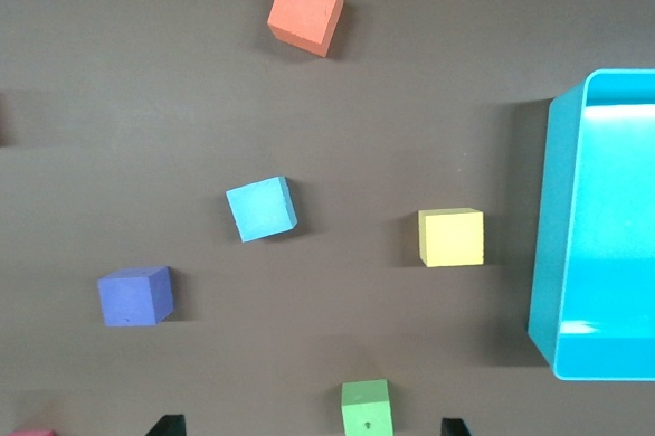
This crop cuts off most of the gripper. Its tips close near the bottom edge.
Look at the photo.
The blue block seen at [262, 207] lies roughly 14in from the fingertips.
